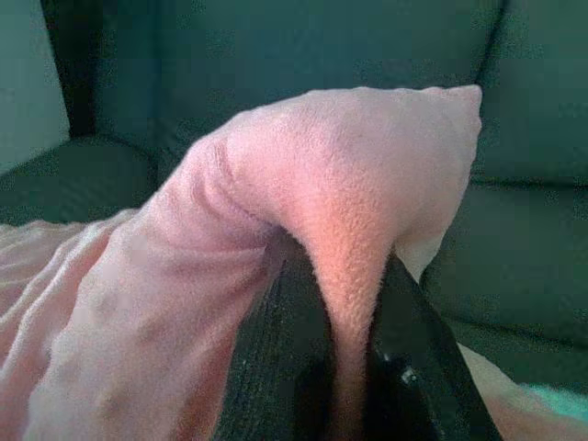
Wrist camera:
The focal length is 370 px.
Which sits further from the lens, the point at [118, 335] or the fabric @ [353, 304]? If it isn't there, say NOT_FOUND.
point at [118, 335]

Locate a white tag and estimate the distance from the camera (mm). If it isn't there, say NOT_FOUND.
NOT_FOUND

